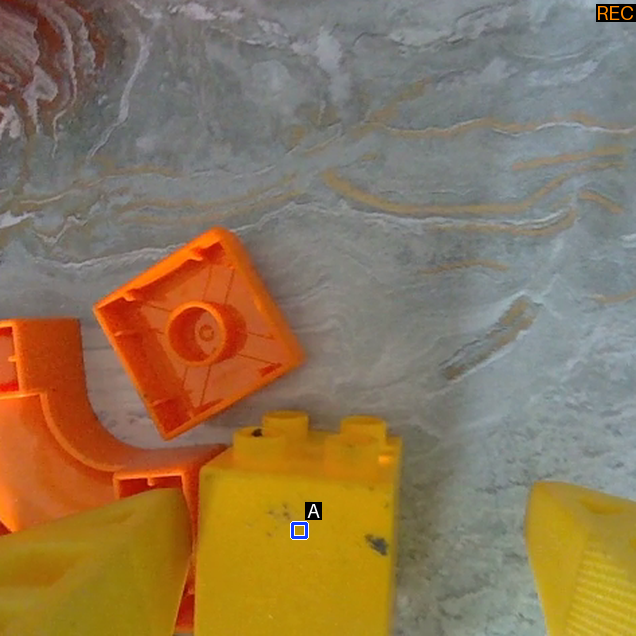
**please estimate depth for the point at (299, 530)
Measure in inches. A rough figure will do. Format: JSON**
{"value_in": 3}

